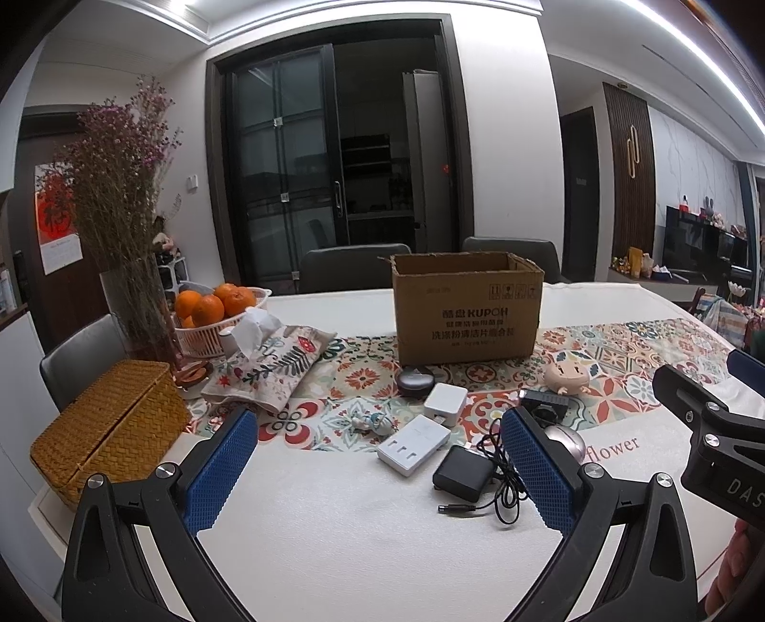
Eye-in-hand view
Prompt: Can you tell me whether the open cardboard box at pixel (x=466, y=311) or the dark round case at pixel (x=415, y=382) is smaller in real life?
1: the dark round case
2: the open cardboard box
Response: 1

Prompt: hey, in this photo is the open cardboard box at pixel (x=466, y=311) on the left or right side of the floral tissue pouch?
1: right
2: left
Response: 1

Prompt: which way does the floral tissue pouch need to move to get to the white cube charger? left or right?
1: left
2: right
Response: 2

